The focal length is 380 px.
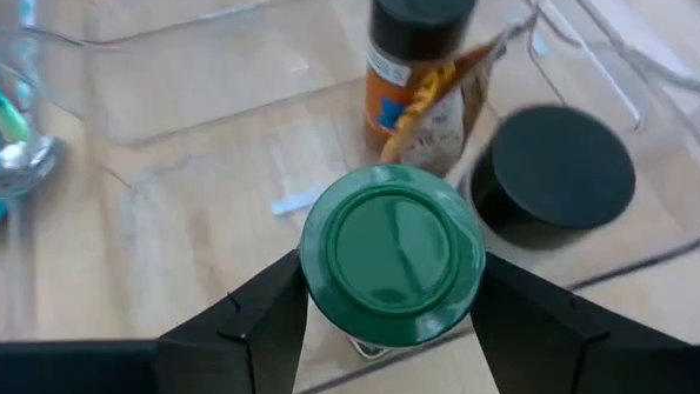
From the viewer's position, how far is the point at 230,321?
0.209ft

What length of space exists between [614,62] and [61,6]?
1.431 ft

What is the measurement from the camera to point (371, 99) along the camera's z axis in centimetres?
20.7

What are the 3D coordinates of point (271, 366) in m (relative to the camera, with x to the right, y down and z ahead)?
(-0.015, 0.032, 0.070)

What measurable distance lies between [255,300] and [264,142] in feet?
0.626

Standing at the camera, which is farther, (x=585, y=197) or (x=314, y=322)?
(x=314, y=322)

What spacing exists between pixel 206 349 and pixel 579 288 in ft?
0.723

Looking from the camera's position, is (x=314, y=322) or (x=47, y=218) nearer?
(x=314, y=322)

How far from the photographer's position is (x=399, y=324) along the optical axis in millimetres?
75

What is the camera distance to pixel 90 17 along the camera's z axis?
303 millimetres

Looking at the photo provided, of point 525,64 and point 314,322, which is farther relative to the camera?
point 525,64

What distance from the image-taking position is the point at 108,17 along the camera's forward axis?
0.303 metres

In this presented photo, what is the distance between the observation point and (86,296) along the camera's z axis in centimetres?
20.9

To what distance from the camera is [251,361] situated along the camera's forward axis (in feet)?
0.198

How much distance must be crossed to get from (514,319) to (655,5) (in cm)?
35.3

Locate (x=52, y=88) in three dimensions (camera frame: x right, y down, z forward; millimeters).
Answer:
(-217, -79, 273)

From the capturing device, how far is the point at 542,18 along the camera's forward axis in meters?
0.295

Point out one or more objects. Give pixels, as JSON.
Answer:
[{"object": "green-lidded glass spice jar", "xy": [391, 258]}]
